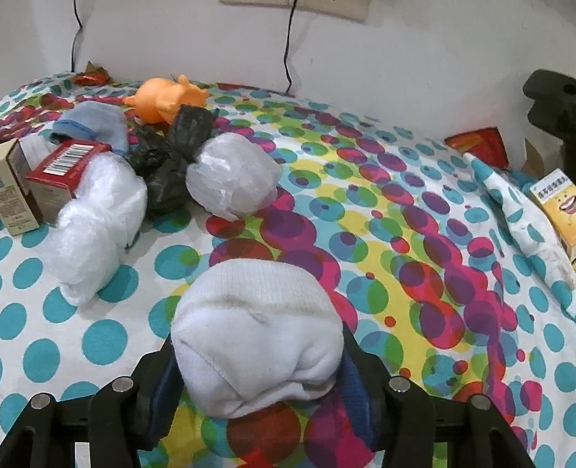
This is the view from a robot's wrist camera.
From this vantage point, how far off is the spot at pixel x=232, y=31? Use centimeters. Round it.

29 centimeters.

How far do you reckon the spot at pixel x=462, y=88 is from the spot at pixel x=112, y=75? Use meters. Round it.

0.49 meters.

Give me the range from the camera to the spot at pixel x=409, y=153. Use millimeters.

277 millimeters.

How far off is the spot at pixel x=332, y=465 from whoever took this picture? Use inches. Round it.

4 inches.

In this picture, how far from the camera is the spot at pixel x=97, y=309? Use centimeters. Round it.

12 centimeters.

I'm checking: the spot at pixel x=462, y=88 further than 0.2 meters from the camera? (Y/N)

Y.

